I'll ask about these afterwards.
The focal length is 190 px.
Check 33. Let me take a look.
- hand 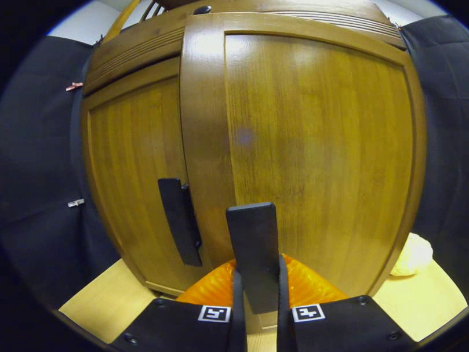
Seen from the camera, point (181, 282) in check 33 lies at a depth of 317 millimeters.
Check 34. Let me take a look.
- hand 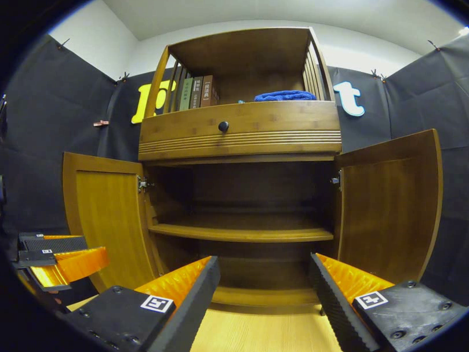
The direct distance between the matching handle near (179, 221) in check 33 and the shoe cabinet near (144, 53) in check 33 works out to 276 millimeters.
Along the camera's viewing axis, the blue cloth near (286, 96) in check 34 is 497 millimeters out.
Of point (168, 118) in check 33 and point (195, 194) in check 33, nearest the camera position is point (195, 194) in check 33.
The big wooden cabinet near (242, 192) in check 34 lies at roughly 801 millimeters from the camera.
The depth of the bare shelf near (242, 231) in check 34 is 516 millimeters.
